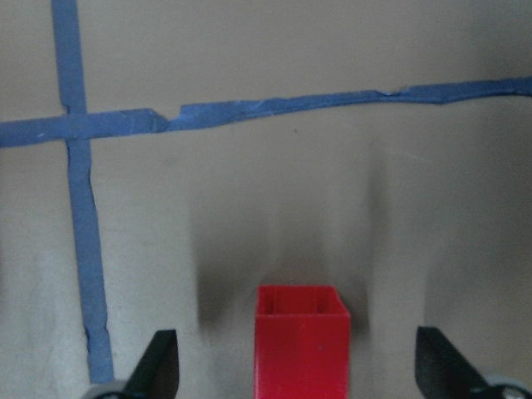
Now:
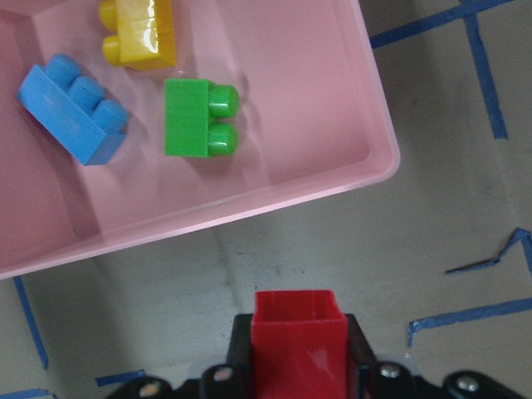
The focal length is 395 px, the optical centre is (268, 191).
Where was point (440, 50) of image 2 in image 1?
[17, 190]
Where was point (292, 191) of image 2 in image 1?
out of view
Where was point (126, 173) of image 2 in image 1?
out of view
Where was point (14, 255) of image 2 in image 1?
out of view
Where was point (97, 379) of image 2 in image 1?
out of view
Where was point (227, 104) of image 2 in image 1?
out of view
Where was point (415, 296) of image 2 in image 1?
out of view
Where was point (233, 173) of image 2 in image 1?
out of view
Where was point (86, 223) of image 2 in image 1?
out of view
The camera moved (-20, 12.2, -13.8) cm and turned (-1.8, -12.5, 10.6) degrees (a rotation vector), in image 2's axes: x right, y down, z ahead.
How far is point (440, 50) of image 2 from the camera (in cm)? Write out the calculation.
In image 1: (17, 190)
Lens distortion: small
Corrected for the turn = (17, 190) rotated by (1.8, 12.5, -10.6) degrees = (127, 212)
Disparity in x = 127 - 440 = -313 px
Pixels from centre = 127 - 268 = -141 px
Depth = (focal length * move right - pixels from centre * move ahead) / disparity = (395 * (-20) - (-141) * (-13.8)) / (-313) = (-7900 - 1945.8) / (-313) = -9845.8 / (-313) = 31.5 cm
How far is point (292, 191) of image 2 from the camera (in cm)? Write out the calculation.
In image 1: out of view, so can't triangulate
Depth by eye ≈ 29.2 cm
